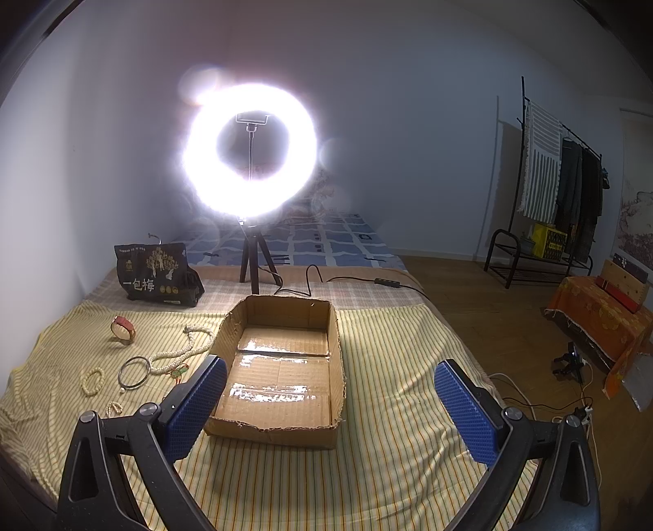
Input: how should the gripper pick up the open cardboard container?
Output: pinch one side wall gently
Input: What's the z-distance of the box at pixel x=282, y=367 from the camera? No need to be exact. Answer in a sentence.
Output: Along the camera's viewing axis, the box at pixel x=282, y=367 is 0.37m out.
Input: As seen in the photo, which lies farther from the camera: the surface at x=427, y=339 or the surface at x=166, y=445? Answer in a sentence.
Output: Of the surface at x=427, y=339 and the surface at x=166, y=445, the one with the larger depth is the surface at x=427, y=339.
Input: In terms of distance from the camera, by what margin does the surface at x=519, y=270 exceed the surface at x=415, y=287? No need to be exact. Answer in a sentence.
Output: The extra depth of the surface at x=519, y=270 over the surface at x=415, y=287 is 1.12m.
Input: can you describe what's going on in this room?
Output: a gripper with two blue-padded jaws is reaching over a bed covered in a striped sheet, with an open cardboard box, a black bag and some bangle-like rings on it. a bright ring light on a tripod stands on the bed too. off to the right there's a clothes rack on a wooden floor and a low surface draped in orange cloth.
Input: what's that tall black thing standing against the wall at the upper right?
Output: it's a clothes rack with some clothes hanging on it.
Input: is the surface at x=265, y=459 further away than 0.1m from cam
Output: yep
